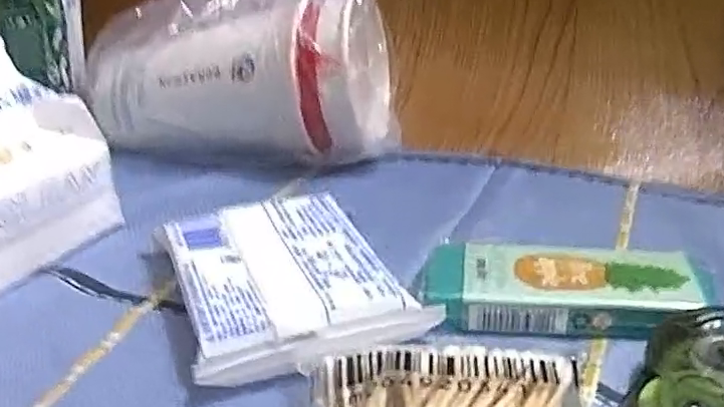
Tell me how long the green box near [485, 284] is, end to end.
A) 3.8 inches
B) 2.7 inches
A
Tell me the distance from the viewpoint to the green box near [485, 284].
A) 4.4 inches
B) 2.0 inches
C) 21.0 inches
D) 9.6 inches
D
